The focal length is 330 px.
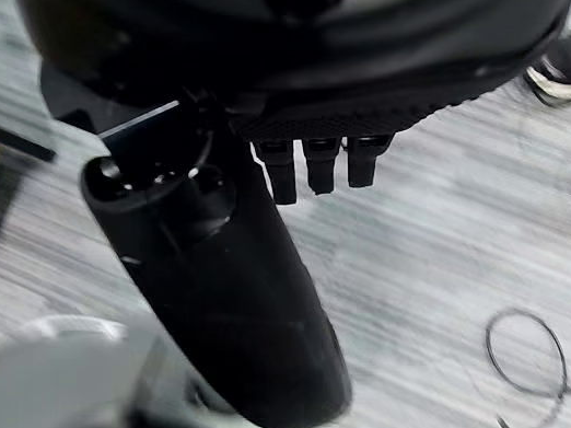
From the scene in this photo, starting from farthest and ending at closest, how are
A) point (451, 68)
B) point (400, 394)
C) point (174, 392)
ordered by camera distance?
point (400, 394) > point (174, 392) > point (451, 68)

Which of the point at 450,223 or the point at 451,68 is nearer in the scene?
the point at 451,68

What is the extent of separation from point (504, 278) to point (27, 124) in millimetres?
962

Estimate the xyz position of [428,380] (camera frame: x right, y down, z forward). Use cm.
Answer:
(24.1, 28.0, 55.9)

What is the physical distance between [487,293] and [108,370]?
0.617m

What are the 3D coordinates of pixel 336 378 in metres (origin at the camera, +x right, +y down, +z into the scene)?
(0.017, 0.056, 0.112)

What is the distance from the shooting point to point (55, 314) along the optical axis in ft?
2.056

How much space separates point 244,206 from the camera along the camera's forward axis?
74mm

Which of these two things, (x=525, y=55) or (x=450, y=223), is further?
(x=450, y=223)

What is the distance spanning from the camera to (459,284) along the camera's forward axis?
579 mm

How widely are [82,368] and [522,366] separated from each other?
66.4 cm

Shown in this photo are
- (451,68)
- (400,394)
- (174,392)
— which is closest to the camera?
(451,68)

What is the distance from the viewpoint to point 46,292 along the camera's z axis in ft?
2.078

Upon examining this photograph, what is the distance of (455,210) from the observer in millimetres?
598

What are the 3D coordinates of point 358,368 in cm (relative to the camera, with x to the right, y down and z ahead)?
(12.5, 26.6, 57.0)

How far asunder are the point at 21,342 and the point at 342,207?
1.745ft

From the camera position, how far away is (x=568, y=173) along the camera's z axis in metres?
0.589

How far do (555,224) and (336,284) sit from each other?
0.393 m

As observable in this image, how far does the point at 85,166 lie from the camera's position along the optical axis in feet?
0.225

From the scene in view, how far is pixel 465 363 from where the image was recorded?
558 millimetres

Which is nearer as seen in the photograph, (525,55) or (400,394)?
(525,55)

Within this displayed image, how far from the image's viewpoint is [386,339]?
0.574 m
